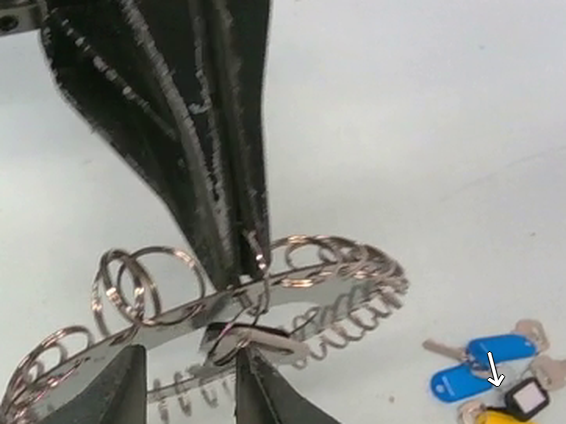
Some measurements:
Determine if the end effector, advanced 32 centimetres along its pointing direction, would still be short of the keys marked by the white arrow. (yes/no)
No.

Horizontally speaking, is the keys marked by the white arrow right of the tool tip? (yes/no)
Yes.

